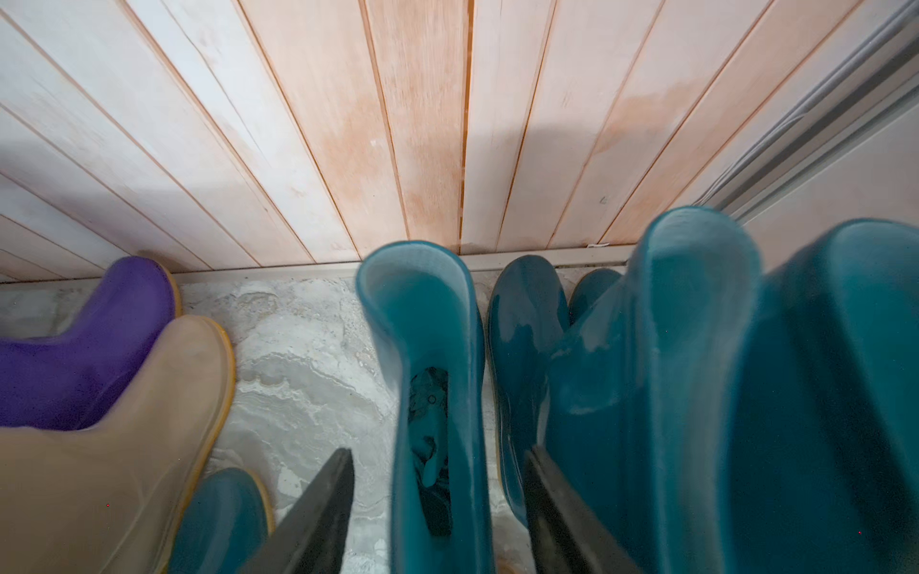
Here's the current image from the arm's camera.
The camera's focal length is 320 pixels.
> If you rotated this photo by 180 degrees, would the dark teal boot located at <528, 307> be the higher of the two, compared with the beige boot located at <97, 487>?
No
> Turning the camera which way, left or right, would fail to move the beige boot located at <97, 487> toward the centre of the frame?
Right
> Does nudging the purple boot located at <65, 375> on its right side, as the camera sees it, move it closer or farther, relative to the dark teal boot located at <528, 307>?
Farther
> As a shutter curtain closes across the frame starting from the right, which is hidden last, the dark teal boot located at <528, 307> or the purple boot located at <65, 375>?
The purple boot
